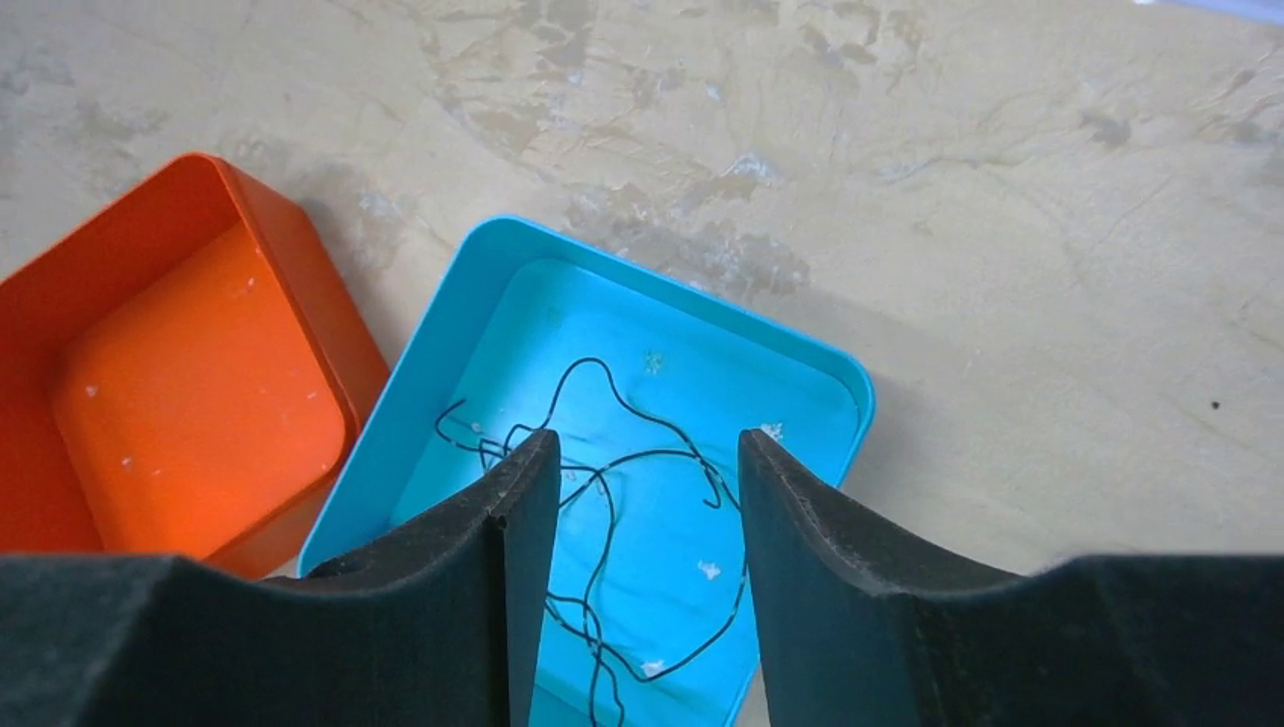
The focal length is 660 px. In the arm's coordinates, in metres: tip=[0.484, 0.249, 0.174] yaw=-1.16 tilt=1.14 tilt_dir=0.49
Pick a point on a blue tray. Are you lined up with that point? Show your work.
Blue tray: at (541, 303)
Going straight down, the gripper lands at: (711, 485)
Gap right in the image ~ -0.083 m
Gap up in the image ~ 0.091 m
Image right, in the arm's axes = (cos(yaw), sin(yaw)) = (cos(-1.16), sin(-1.16)) = (0.399, -0.917)
Image up, in the arm's axes = (-sin(yaw), cos(yaw)) = (0.917, 0.399)
Move = gap right * image right + gap up * image up = -0.083 * (0.399, -0.917) + 0.091 * (0.917, 0.399) = (0.050, 0.112) m
New position = tip + move = (0.484, 0.249) + (0.050, 0.112) = (0.534, 0.361) m
Length of the move = sqrt(0.050**2 + 0.112**2) = 0.123 m
Lined up (within 0.02 m)? 0.123 >= 0.02, so no
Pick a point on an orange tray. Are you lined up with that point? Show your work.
Orange tray: at (194, 370)
Going straight down, the gripper lands at: (711, 485)
Gap right in the image ~ -0.284 m
Gap up in the image ~ 0.066 m
Image right, in the arm's axes = (cos(yaw), sin(yaw)) = (cos(-1.16), sin(-1.16)) = (0.399, -0.917)
Image up, in the arm's axes = (-sin(yaw), cos(yaw)) = (0.917, 0.399)
Move = gap right * image right + gap up * image up = -0.284 * (0.399, -0.917) + 0.066 * (0.917, 0.399) = (-0.053, 0.287) m
New position = tip + move = (0.484, 0.249) + (-0.053, 0.287) = (0.431, 0.536) m
Length of the move = sqrt((-0.053)**2 + 0.287**2) = 0.292 m
Lined up (within 0.02 m)? 0.292 >= 0.02, so no
